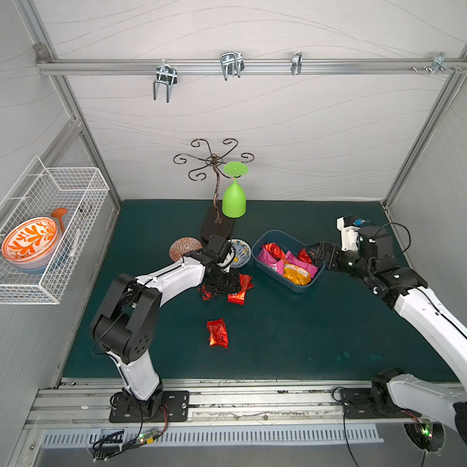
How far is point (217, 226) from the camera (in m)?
1.14
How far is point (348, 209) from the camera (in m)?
1.22
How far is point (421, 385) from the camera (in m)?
0.58
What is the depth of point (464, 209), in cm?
85.9
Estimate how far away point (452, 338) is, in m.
0.46
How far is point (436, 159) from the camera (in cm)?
98.2
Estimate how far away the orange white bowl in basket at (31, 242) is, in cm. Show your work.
Actual span ≈ 12.1 cm
Edge pixels: (14, 266), (48, 219)
Span in pixels = √((48 - 14)² + (266 - 219)²) = 58 px
Focal length ≈ 280 px
Depth = focal length · actual span / span in pixels = 280 · 12.1 / 58 = 58.4 cm
